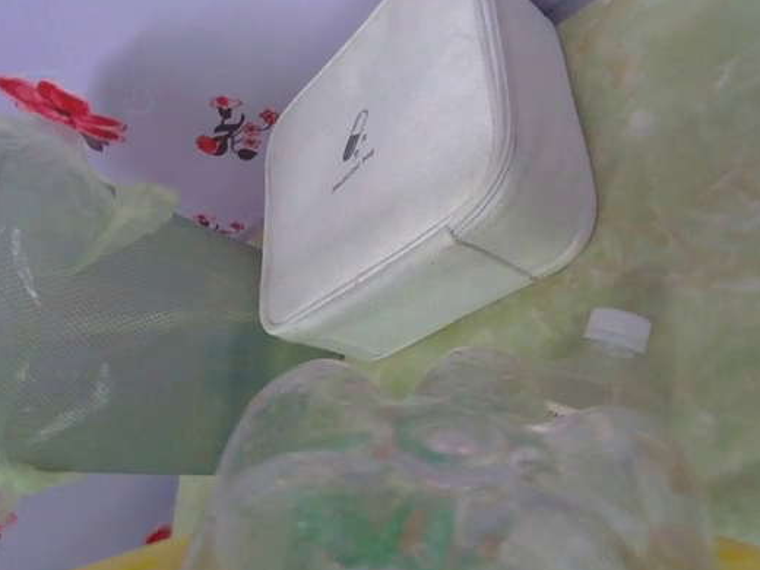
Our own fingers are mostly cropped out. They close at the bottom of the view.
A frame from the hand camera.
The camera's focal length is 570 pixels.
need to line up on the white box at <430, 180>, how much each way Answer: The in-plane displacement between the gripper axis and the white box at <430, 180> amounts to 0.4 cm right and 1.5 cm up.
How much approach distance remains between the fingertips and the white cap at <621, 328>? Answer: The approach-axis offset between the TCP and the white cap at <621, 328> is 18.4 cm.
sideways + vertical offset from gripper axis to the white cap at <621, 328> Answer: To line the gripper up with the white cap at <621, 328> in its own frame, it should move 9.7 cm right and 4.0 cm down.
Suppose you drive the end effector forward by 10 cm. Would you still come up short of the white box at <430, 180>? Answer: yep
